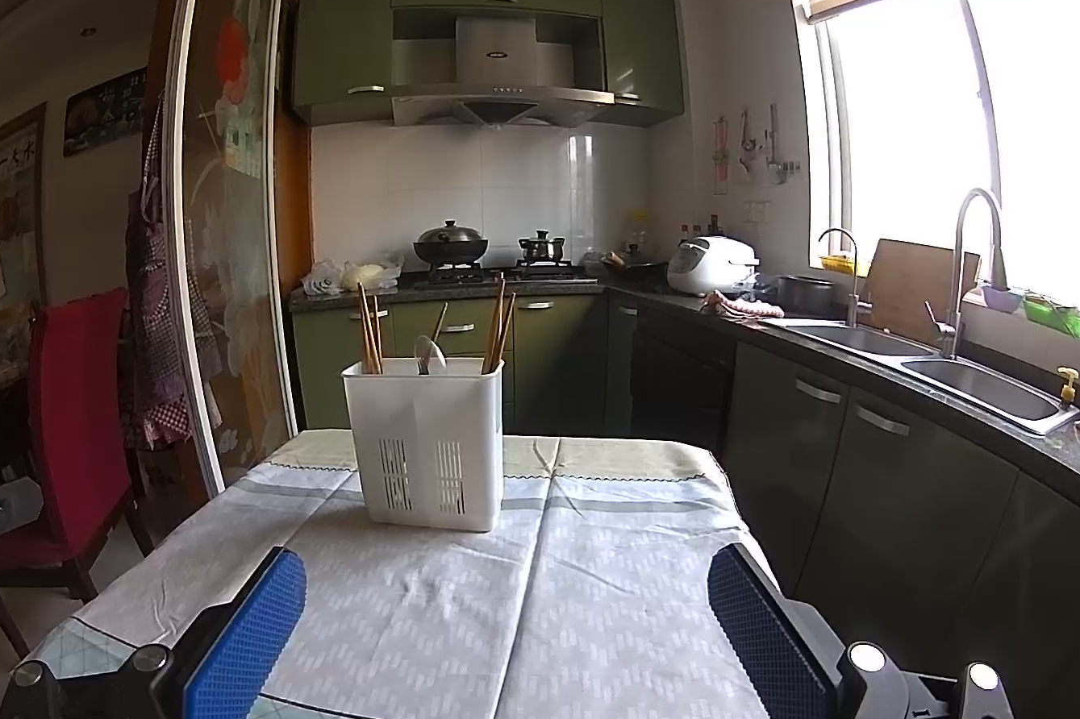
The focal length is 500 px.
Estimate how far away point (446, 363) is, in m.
0.47
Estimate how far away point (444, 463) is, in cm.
44.6
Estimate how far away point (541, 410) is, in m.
2.10
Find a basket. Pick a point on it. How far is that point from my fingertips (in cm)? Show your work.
Where the fingertips would meet: at (505, 554), depth ≈ 12.9 cm
Basket: at (426, 436), depth ≈ 43.8 cm
Ahead = object depth − fingertip depth = 43.8 − 12.9 = 30.9 cm
Right of the fingertips ≈ -6.7 cm
Down from the fingertips ≈ -2.0 cm
Straight-line distance = √(ahead² + right² + down²) = √(30.9² + (-6.7)² + (-2.0)²) = 31.7 cm
